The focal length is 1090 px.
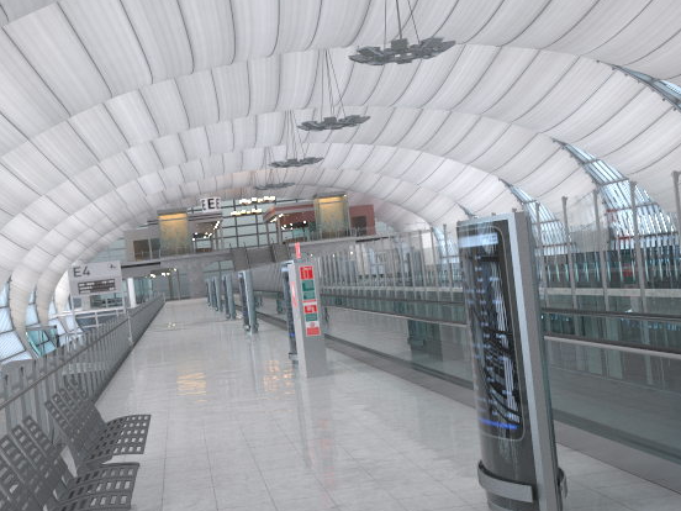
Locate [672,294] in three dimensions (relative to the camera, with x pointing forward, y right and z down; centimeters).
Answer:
(1058, 315, 37)

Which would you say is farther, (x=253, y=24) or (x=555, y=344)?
(x=253, y=24)

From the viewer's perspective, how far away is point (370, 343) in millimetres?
18542

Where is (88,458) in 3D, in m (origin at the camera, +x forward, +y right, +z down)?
(8.29, -1.94, 1.56)

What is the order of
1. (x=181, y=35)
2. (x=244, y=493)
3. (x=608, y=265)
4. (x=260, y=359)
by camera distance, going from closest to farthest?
(x=244, y=493)
(x=608, y=265)
(x=260, y=359)
(x=181, y=35)

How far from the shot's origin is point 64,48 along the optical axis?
42.9 m

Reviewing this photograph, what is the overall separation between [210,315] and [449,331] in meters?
41.9

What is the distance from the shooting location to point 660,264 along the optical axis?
10778 millimetres

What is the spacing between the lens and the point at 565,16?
4858 cm

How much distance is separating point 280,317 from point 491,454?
27873 millimetres

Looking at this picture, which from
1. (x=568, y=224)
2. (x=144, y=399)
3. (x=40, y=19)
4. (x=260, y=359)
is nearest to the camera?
(x=568, y=224)

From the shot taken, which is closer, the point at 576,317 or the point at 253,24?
the point at 576,317

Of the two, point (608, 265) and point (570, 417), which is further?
point (608, 265)

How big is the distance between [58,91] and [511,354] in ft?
136

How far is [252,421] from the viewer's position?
41.6 ft

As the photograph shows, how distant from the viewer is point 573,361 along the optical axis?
904cm

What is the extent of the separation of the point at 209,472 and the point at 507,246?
4192mm

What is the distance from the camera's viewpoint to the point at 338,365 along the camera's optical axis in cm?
1865

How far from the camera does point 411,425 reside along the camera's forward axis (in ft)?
36.5

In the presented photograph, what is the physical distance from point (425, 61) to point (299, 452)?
55370 millimetres

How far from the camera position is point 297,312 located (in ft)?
56.5

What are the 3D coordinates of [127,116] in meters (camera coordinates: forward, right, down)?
(62.38, -12.22, -7.96)

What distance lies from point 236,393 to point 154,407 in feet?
4.44
